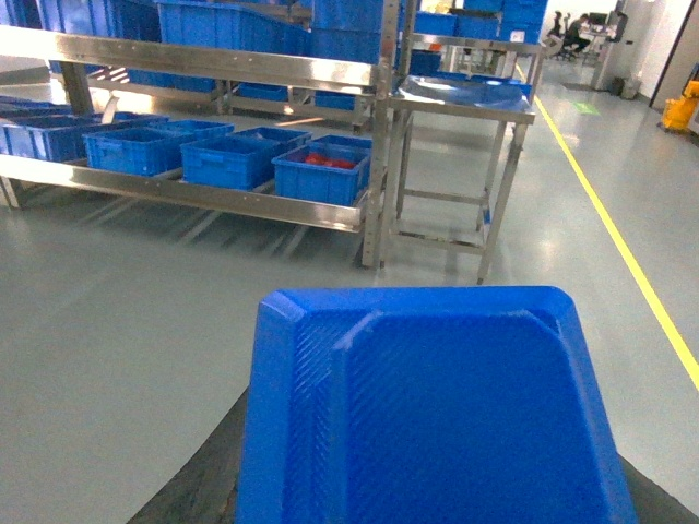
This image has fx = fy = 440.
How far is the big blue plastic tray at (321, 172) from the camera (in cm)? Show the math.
Physical size ~ 38.2 cm
Endpoints: (275, 165), (364, 179)
Apparent size = sqrt((364 - 275)**2 + (179 - 165)**2) = 90 px
Depth = focal length * physical size / apparent size = 440 * 38.2 / 90 = 186.8 cm
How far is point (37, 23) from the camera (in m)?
1.750
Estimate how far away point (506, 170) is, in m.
1.739
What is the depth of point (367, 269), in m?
2.096
